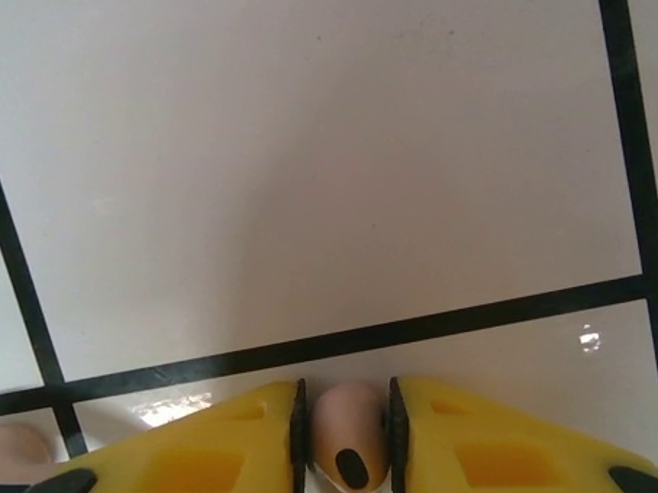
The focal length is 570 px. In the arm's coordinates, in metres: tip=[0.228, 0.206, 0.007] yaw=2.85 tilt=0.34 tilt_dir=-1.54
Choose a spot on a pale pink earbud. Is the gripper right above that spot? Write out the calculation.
Pale pink earbud: at (348, 453)
Going straight down, the gripper lands at: (348, 410)
Gap right in the image ≈ 0.001 m
Gap up in the image ≈ -0.004 m
Image right, in the arm's axes = (cos(yaw), sin(yaw)) = (cos(2.85), sin(2.85)) = (-0.958, 0.287)
Image up, in the arm's axes = (-sin(yaw), cos(yaw)) = (-0.287, -0.958)
Move = gap right × image right + gap up × image up = 0.001 × (-0.958, 0.287) + (-0.004) × (-0.287, -0.958) = (0.000, 0.004) m
Target = tip + move = (0.228, 0.206) + (0.000, 0.004) = (0.228, 0.210) m
Distance to move = √(0.000² + 0.004²) = 0.004 m
Lined up (within 0.02 m)? 0.004 < 0.02, so yes
